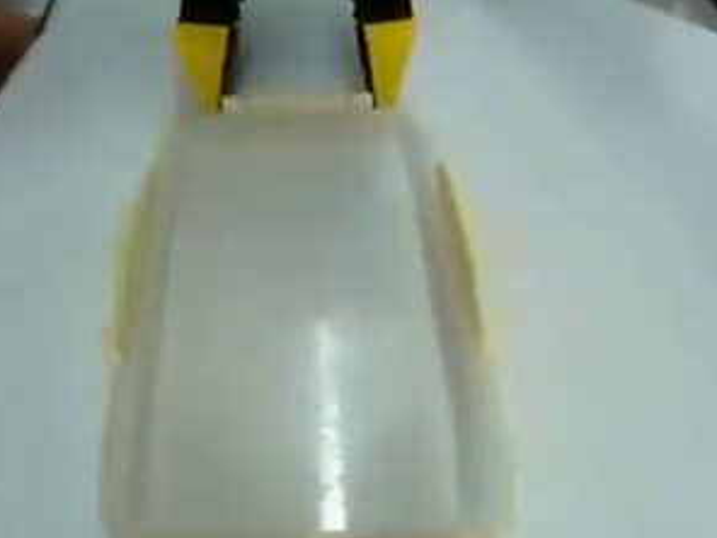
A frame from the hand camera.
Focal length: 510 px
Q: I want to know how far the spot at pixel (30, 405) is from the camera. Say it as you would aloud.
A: One hundred thirty-two millimetres
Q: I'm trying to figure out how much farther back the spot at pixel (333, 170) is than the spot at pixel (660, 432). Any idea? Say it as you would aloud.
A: Forty-five millimetres
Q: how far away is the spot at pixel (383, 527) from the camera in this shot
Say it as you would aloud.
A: One hundred fifteen millimetres
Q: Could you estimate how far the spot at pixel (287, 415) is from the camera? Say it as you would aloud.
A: One hundred thirty-one millimetres
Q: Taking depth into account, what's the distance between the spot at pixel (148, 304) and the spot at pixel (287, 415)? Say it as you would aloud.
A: Fifty-seven millimetres
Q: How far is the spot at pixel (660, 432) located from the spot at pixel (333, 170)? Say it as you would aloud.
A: One hundred fifty-one millimetres
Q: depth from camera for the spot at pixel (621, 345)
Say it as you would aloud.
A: One hundred sixty-six millimetres
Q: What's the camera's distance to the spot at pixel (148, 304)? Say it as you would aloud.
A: One hundred forty-nine millimetres
